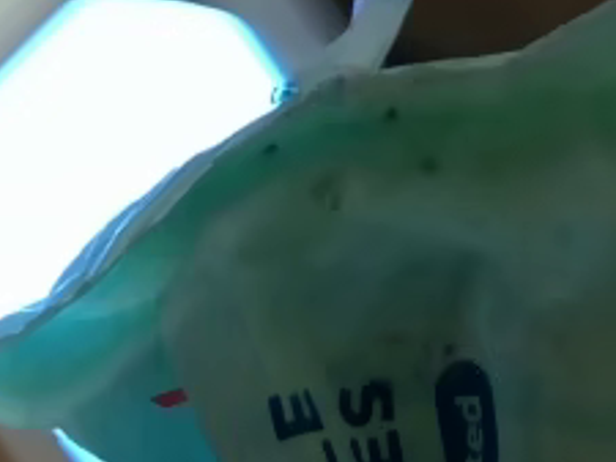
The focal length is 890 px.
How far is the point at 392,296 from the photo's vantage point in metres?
0.074

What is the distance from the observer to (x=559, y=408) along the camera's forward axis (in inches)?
2.68

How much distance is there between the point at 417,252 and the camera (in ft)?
0.246

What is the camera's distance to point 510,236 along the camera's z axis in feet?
0.243

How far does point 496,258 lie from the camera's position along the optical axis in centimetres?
7.4

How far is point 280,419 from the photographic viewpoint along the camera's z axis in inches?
2.85
